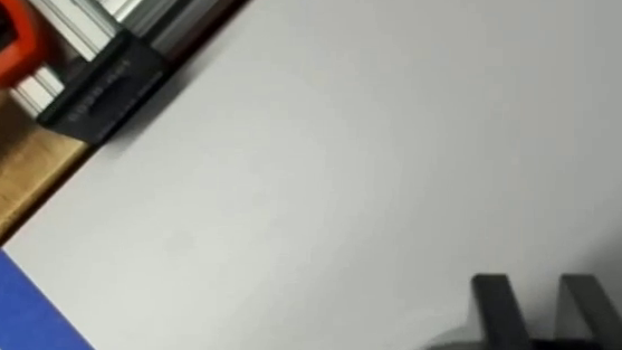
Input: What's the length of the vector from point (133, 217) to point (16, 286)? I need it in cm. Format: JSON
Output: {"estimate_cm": 4.6}
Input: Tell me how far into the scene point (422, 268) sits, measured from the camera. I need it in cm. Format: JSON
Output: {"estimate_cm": 26.4}
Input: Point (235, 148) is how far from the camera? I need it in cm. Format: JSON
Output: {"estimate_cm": 27.6}
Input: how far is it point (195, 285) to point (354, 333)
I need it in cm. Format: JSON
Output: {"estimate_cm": 5.5}
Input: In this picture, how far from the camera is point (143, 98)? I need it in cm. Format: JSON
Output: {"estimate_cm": 29.0}
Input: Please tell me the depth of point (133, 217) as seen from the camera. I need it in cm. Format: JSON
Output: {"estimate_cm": 27.9}
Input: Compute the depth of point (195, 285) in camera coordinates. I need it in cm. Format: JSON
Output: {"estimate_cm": 27.4}
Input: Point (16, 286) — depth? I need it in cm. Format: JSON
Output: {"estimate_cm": 28.3}
